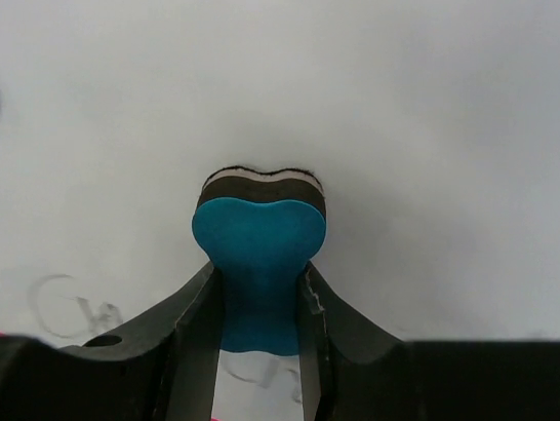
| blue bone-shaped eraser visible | 1 |
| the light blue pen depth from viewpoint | Light blue pen not found |
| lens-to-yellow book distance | Yellow book not found |
